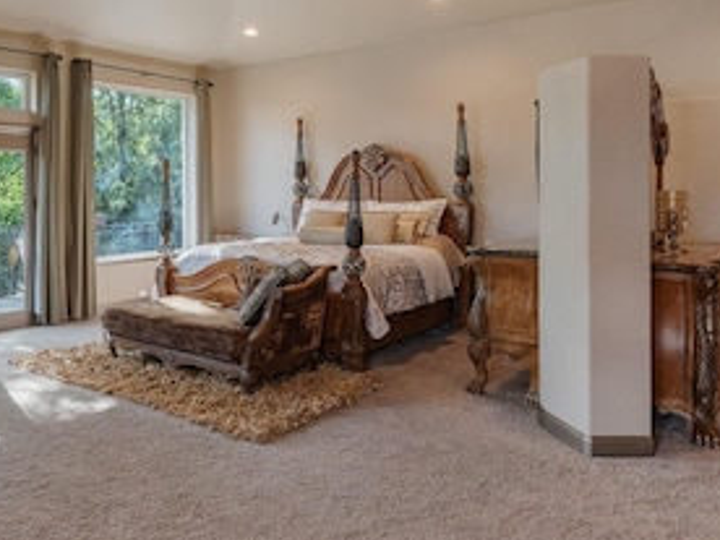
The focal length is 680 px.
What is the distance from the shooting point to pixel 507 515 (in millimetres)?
3261

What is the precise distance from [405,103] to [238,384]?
4.08m

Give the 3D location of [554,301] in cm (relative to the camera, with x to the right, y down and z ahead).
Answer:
(100, 14, 432)

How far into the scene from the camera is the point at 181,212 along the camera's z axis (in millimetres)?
8409

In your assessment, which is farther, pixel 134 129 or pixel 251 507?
pixel 134 129

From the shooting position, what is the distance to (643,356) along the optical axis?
407 cm

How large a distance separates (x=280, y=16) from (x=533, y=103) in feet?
8.42

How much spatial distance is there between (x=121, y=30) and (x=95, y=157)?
4.61ft

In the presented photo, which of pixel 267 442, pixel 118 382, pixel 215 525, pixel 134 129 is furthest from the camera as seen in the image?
pixel 134 129

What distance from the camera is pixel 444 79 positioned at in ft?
23.8

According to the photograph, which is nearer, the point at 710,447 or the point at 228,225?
the point at 710,447

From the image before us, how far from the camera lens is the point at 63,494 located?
2.96m

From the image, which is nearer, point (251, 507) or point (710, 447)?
point (251, 507)

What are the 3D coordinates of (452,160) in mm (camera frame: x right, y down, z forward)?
(831, -1152, 7342)

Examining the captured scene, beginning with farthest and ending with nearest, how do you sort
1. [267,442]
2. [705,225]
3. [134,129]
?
[134,129] → [705,225] → [267,442]

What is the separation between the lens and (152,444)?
362 cm

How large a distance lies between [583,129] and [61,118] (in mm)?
4788

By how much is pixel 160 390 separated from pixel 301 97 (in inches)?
183

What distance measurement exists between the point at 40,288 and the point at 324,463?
4076 mm

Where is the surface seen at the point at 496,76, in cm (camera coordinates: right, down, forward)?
(122, -191, 703)

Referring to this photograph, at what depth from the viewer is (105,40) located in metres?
6.60

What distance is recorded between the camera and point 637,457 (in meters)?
4.07

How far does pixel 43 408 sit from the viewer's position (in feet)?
13.2
